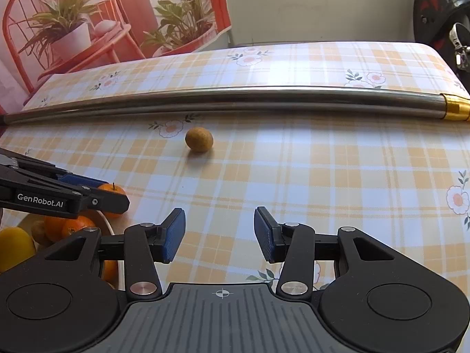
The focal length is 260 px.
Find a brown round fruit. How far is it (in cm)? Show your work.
Position in the image: (199, 139)
Edges: (185, 140), (213, 140)
Apparent size = 213 - 185 = 28 px
Physical size ≈ 3.0 cm
Distance from the camera = focal length × physical size / apparent size = 260 × 3.0 / 28 = 27.9 cm
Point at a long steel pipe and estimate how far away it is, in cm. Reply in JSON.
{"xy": [231, 100], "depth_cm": 28.7}
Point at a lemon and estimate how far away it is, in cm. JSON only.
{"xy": [13, 248], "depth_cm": 19.2}
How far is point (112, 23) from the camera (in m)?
0.762
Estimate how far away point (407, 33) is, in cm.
100.8
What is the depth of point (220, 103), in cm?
29.3
